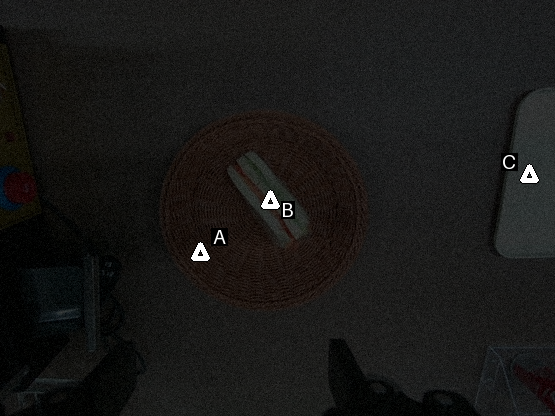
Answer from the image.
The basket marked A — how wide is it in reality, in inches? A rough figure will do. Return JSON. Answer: {"estimate_in": 11}
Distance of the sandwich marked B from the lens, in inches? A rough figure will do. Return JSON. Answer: {"estimate_in": 17}
